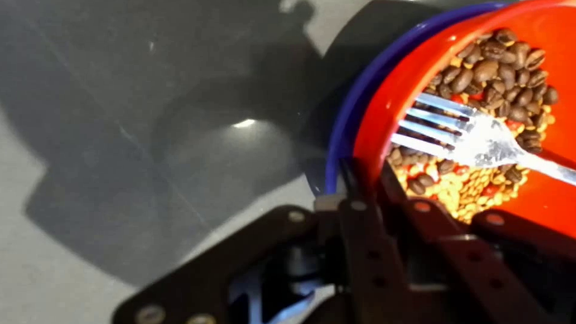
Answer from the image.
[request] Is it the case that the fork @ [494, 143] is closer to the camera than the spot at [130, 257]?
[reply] Yes
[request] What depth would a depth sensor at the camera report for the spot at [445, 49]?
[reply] About 151 millimetres
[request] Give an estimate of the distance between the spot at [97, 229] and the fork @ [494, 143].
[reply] About 192 millimetres
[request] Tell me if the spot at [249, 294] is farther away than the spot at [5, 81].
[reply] No
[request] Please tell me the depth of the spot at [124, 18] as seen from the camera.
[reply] About 190 millimetres
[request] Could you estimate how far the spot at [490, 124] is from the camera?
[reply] About 189 millimetres
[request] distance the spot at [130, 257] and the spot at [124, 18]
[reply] About 119 millimetres
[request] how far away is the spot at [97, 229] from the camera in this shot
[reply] About 221 millimetres
